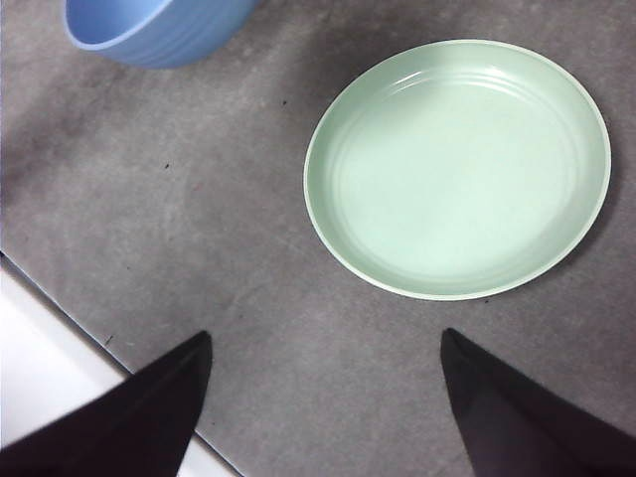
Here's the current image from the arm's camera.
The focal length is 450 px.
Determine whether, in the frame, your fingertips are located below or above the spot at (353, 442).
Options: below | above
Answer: above
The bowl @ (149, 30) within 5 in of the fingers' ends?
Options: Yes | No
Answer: No
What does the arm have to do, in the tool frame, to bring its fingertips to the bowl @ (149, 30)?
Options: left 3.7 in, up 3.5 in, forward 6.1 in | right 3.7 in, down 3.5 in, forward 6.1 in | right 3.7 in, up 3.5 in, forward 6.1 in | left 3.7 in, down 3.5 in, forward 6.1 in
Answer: left 3.7 in, up 3.5 in, forward 6.1 in
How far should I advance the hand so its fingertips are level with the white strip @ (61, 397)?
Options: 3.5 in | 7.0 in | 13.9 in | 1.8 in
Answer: 7.0 in
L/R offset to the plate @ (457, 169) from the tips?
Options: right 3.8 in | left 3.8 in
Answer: right 3.8 in
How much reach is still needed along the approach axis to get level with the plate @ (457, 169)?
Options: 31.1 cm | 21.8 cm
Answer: 21.8 cm
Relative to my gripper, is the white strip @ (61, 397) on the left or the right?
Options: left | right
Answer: left
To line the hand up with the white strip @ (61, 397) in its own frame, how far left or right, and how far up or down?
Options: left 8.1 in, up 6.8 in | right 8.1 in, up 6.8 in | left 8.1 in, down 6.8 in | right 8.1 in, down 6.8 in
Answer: left 8.1 in, down 6.8 in
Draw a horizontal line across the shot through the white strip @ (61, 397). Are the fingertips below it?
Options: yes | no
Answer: no
